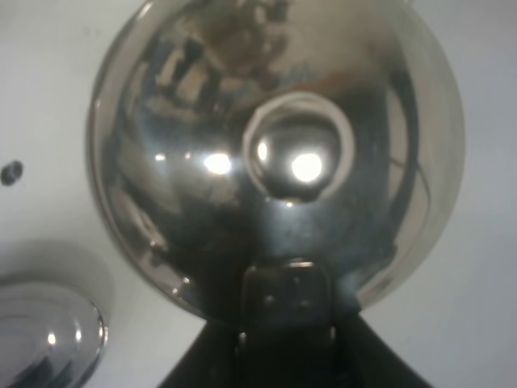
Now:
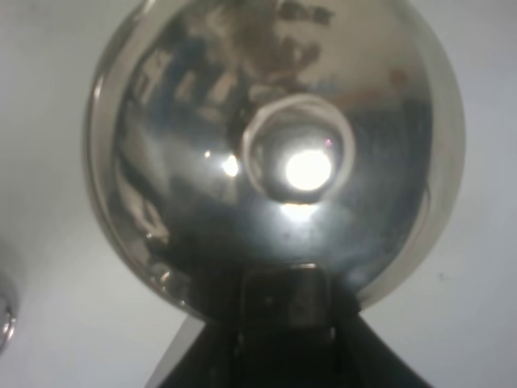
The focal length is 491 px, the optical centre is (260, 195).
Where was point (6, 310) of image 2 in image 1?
[98, 319]
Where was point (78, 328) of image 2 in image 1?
[169, 340]
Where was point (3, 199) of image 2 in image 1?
[85, 212]
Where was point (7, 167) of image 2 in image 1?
[85, 181]
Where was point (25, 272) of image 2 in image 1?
[113, 283]
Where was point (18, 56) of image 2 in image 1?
[82, 75]
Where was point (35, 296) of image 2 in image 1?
[125, 307]
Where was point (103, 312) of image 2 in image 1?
[191, 322]
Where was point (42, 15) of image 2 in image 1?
[97, 35]
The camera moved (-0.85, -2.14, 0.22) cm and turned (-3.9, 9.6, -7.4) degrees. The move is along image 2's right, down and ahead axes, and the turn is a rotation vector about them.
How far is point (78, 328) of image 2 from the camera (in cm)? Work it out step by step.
Same point in image 1: (169, 340)
Lens distortion: small
Without the rotation = (169, 340) rotated by (3.9, -9.6, 7.4) degrees = (66, 292)
Shift in y = 292 - 328 = -36 px
Pixels from centre = 292 - 195 = 97 px
Depth = (focal length · move down - pixels from centre · move ahead) / shift = (491 · (-2.14) - 97 · 0.22) / (-36) = (-1050.74 - 21.34) / (-36) = -1072.08 / (-36) = 29.8 cm
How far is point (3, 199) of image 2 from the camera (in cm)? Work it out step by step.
Same point in image 1: (85, 212)
Lens distortion: small
Without the rotation = (85, 212) rotated by (3.9, -9.6, 7.4) degrees = (-13, 148)
Shift in y = 148 - 199 = -51 px
Pixels from centre = 148 - 195 = -47 px
Depth = (focal length · move down - pixels from centre · move ahead) / shift = (491 · (-2.14) - (-47) · 0.22) / (-51) = (-1050.74 - (-10.34)) / (-51) = -1040.4 / (-51) = 20.4 cm
